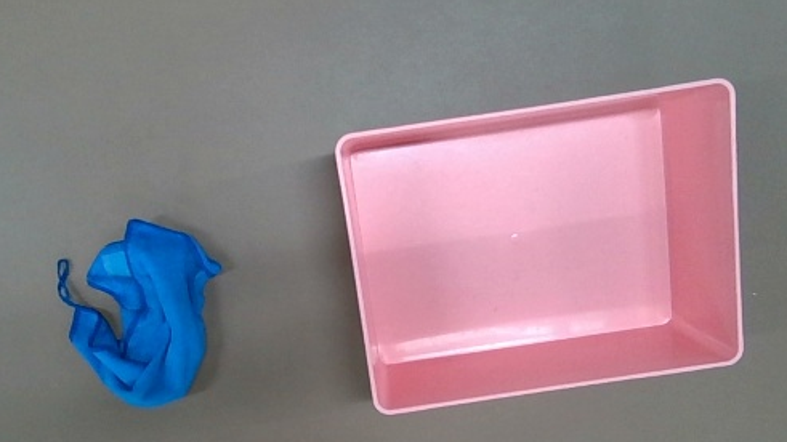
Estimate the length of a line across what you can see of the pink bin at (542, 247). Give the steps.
Physical size ≈ 33.7 cm
Opposite edges: (356, 276), (736, 219)
Apparent size = sqrt((736 - 356)^2 + (276 - 219)^2) = 384 px
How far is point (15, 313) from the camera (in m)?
0.631
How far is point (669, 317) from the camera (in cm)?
62.2
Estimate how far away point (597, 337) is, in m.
0.622
